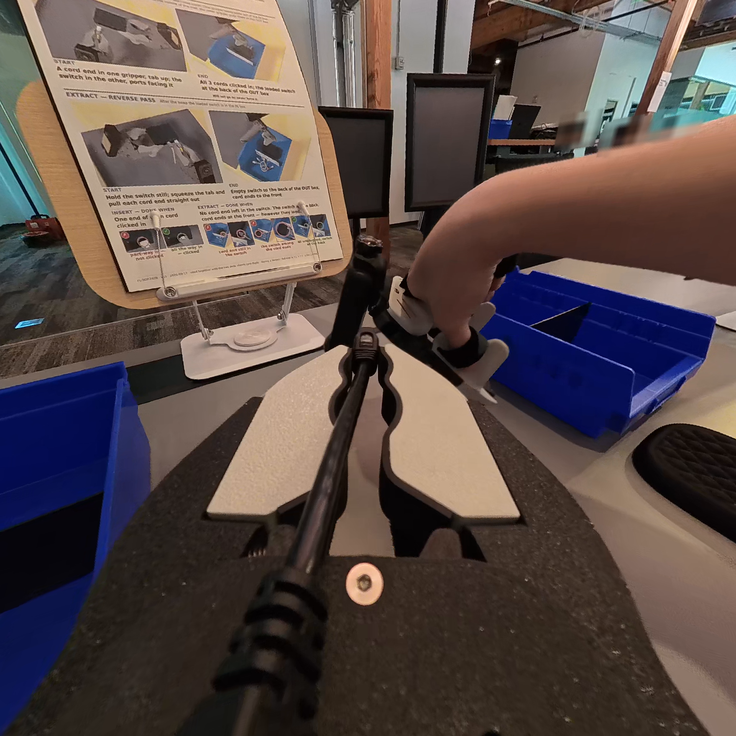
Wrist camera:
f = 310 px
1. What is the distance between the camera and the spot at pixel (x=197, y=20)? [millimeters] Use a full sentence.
In camera coordinates, the spot at pixel (x=197, y=20) has a depth of 376 millimeters.
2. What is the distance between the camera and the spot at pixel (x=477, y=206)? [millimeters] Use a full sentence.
In camera coordinates, the spot at pixel (x=477, y=206) has a depth of 174 millimeters.
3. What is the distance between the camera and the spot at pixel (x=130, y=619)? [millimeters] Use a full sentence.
In camera coordinates, the spot at pixel (x=130, y=619) has a depth of 48 millimeters.
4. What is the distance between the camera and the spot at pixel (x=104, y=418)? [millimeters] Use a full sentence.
In camera coordinates, the spot at pixel (x=104, y=418) has a depth of 316 millimeters.
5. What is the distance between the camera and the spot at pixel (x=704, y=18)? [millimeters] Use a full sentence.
In camera coordinates, the spot at pixel (x=704, y=18) has a depth of 4037 millimeters.
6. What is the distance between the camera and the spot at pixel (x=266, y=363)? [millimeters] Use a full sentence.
In camera coordinates, the spot at pixel (x=266, y=363) has a depth of 496 millimeters.
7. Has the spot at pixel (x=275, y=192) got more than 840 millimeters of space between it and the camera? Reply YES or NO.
NO
